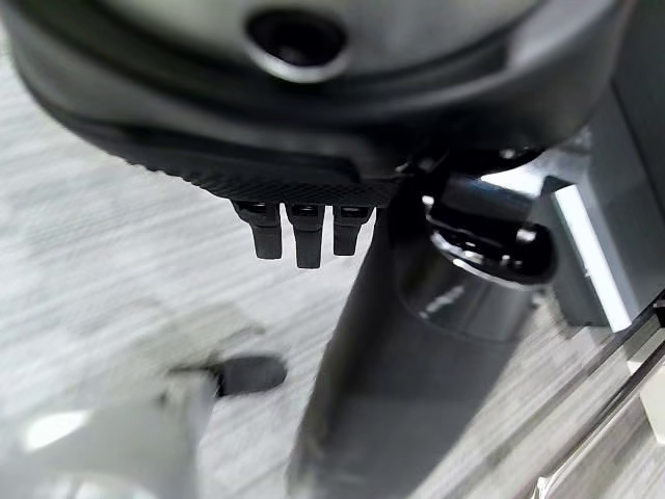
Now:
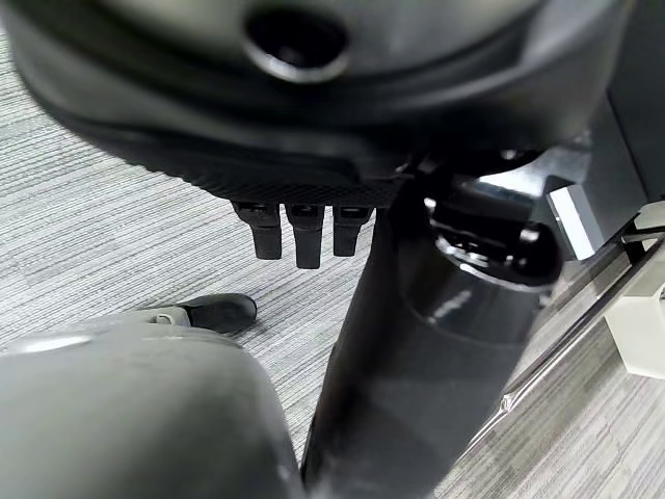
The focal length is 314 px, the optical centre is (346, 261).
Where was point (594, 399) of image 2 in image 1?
[624, 472]
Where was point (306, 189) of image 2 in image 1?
on the gripper
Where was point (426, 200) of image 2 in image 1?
on the gripper
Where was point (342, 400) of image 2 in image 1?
on the gripper
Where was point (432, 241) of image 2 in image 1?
on the gripper
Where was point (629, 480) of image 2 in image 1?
out of view
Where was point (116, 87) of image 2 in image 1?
on the gripper
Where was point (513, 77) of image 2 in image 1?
on the gripper
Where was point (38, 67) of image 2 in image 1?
on the gripper
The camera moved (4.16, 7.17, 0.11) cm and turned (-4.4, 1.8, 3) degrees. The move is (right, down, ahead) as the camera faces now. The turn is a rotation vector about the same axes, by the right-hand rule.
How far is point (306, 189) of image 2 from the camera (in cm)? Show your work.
In image 1: it moves with the camera, so can't triangulate
Depth by eye ~ 8.2 cm
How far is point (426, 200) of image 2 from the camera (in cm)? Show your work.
In image 1: it moves with the camera, so can't triangulate
Depth by eye ~ 6.2 cm
